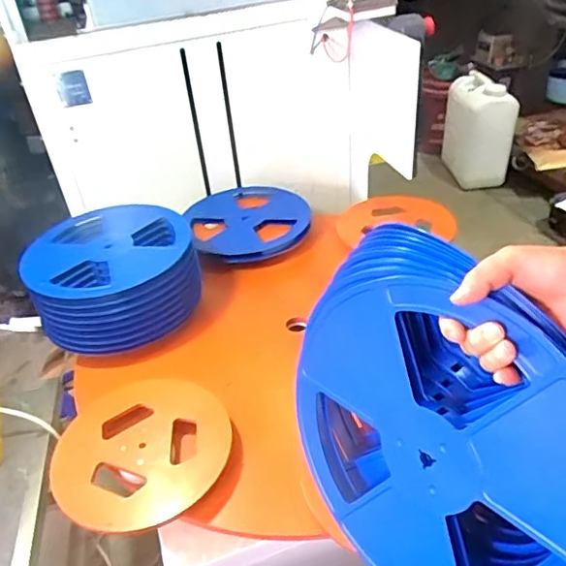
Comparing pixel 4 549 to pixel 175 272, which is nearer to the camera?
pixel 4 549

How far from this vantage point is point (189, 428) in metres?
0.891

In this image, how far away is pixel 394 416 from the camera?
0.503 m

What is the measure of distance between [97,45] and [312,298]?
749 mm

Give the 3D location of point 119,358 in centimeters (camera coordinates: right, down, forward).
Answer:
(-30.8, 14.2, 103.9)

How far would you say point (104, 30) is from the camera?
1.186 meters

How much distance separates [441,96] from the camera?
8.463ft

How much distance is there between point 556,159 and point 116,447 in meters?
2.154

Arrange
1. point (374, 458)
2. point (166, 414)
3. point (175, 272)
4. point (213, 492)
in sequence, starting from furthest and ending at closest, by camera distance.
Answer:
point (175, 272) → point (166, 414) → point (213, 492) → point (374, 458)

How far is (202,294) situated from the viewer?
114.3cm

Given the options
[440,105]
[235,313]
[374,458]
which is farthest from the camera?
[440,105]

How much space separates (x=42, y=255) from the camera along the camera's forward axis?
1.058 meters

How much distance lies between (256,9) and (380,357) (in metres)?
1.080

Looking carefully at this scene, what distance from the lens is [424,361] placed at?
1.694ft

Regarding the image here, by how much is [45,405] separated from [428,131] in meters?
2.167

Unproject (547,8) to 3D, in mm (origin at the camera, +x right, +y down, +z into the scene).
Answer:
(1116, -1161, 2327)

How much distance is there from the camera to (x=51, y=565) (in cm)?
121.0

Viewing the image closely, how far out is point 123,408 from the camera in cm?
93.0

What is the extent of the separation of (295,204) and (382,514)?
0.954 meters

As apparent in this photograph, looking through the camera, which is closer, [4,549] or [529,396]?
[529,396]

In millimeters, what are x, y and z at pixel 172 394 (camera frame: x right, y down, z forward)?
(-192, 196, 963)

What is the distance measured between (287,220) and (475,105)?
4.398 feet

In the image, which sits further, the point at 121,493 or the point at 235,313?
the point at 235,313
